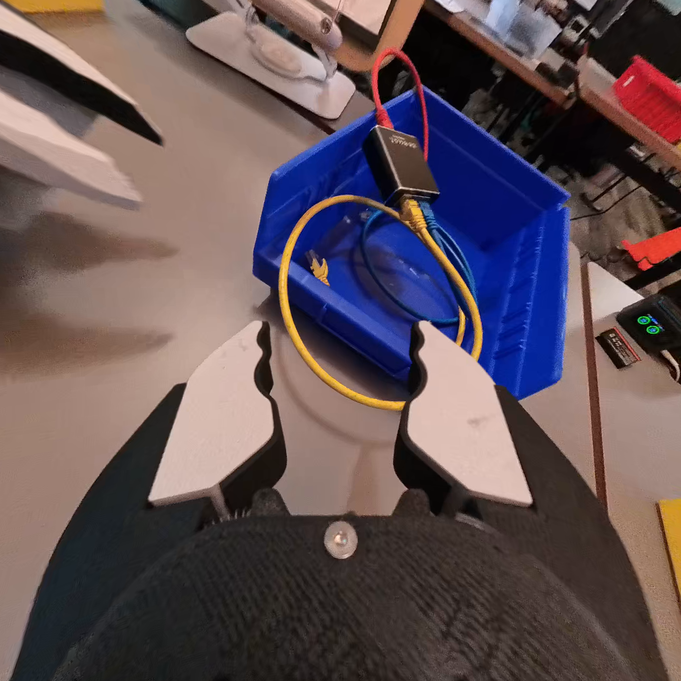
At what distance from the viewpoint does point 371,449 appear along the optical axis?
0.221m

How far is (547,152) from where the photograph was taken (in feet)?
5.029

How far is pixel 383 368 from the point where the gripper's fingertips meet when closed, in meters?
0.093

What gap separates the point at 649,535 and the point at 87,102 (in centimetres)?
56.3

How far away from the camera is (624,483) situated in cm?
30.1

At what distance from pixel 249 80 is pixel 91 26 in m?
0.174

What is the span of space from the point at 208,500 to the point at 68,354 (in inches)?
7.46

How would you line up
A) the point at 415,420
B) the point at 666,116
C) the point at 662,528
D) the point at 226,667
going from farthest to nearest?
the point at 666,116
the point at 662,528
the point at 415,420
the point at 226,667

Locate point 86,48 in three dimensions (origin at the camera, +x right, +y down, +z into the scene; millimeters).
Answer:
(-276, -318, 311)

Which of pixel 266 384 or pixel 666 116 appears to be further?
pixel 666 116

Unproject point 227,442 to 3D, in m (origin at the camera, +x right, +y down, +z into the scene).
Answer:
(-0.028, 0.025, 0.071)

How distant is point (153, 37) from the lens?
36.2 centimetres

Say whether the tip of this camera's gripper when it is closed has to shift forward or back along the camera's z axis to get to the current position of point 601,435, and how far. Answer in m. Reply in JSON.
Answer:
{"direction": "forward", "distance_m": 0.178}

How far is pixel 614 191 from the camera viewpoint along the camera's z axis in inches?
127.39

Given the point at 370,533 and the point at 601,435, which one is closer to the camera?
the point at 370,533

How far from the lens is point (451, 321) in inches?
11.97

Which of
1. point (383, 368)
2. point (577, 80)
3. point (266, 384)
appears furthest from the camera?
point (577, 80)

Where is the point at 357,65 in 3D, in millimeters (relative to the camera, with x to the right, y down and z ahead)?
(19, -310, 323)

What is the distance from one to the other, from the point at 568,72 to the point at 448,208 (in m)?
1.369

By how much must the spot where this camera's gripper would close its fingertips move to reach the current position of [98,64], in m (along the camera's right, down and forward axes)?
(-0.259, -0.288, 0.161)

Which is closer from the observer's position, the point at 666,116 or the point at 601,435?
the point at 601,435

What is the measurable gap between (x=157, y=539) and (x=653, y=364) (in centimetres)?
63.8

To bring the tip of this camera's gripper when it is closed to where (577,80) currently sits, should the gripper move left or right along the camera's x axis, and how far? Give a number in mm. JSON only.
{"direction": "right", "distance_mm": 1034}

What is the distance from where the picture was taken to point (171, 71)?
342 millimetres

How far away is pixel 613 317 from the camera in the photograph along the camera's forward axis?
45.8cm

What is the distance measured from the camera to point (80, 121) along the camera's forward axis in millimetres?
170

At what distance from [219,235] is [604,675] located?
0.302 metres
